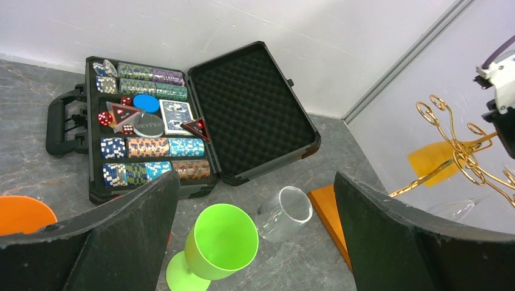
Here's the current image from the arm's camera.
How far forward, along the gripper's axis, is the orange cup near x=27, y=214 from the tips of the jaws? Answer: 26 millimeters
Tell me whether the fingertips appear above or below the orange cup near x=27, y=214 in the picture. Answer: Above
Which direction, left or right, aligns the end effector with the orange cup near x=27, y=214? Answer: Left
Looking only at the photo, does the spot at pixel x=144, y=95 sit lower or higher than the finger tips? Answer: Higher
